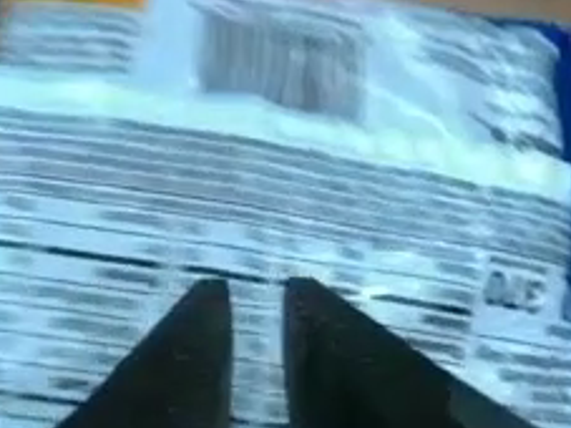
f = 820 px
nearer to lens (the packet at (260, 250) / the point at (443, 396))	point at (443, 396)
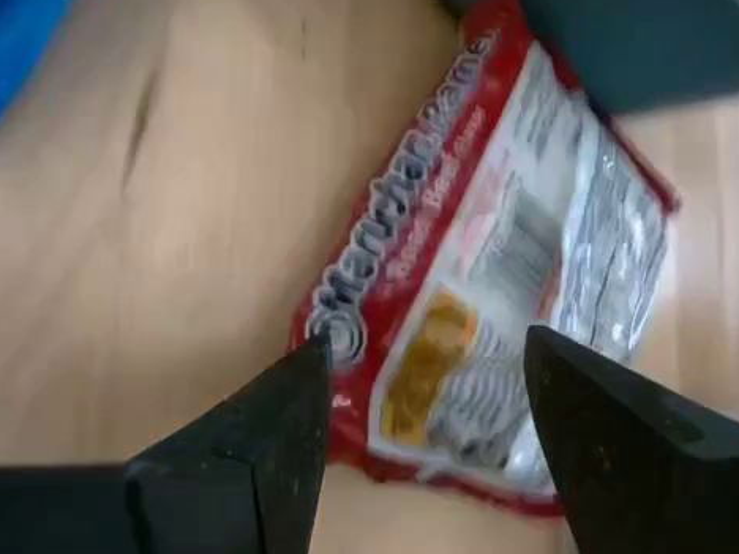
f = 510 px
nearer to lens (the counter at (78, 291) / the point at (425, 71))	counter at (78, 291)
